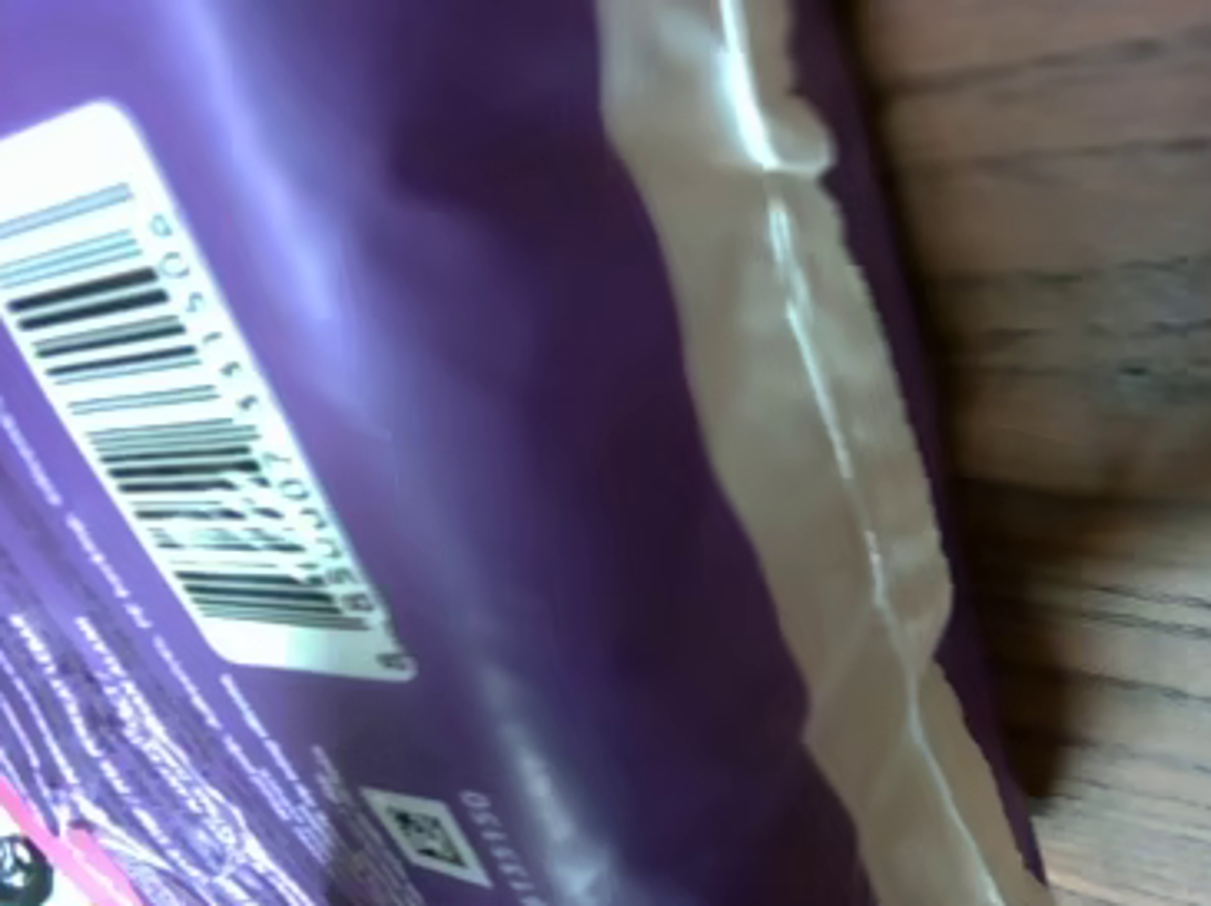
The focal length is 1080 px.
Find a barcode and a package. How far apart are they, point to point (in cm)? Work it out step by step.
Barcode: at (54, 204), depth ≈ 6.1 cm
Package: at (277, 366), depth ≈ 6.1 cm
Offset across the image ≈ 1.6 cm
Depth offset = 6.1 − 6.1 = 0.0 cm
Straight-line distance = √(offset across the image² + depth offset²) = √(1.6² + 0.0²) = 1.6 cm
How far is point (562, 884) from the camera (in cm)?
8.0
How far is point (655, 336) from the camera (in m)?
0.066
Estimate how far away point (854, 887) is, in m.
0.089
